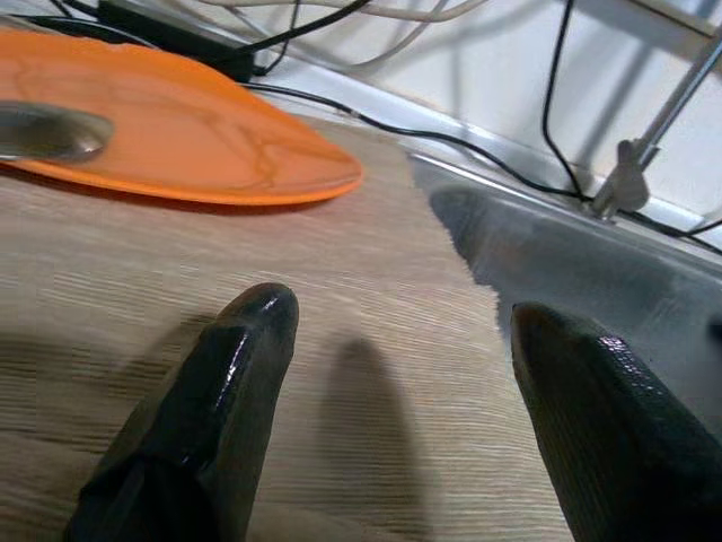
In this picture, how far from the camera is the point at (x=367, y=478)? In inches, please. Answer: 4 inches
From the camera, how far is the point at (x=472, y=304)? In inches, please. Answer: 7 inches
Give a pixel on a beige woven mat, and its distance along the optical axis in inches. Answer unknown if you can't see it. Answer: (x=337, y=295), 6 inches
